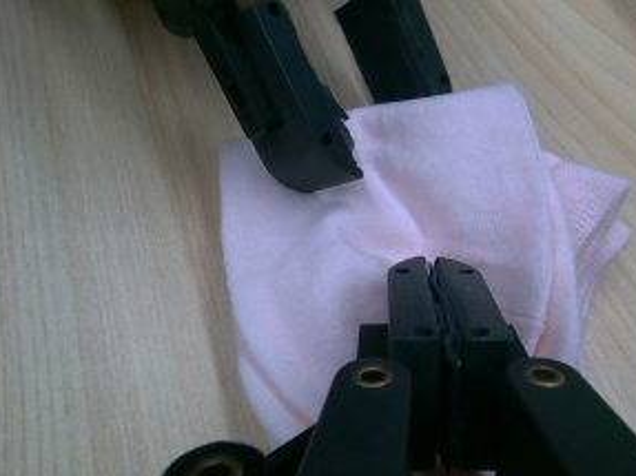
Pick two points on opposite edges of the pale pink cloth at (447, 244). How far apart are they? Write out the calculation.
Actual span ≈ 8.4 cm
Edges: (231, 298), (620, 201)
Apparent span = √((620 - 231)² + (298 - 201)²) = 401 px
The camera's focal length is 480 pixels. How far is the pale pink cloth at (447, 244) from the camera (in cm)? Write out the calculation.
Distance = focal length × actual span / apparent span = 480 × 8.4 / 401 = 10.1 cm
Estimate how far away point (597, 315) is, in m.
0.126
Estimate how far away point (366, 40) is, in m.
0.130
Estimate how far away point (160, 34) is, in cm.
15.7
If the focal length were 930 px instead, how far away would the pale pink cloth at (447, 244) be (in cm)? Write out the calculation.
Distance = focal length × actual span / apparent span = 930 × 8.4 / 401 = 19.5 cm
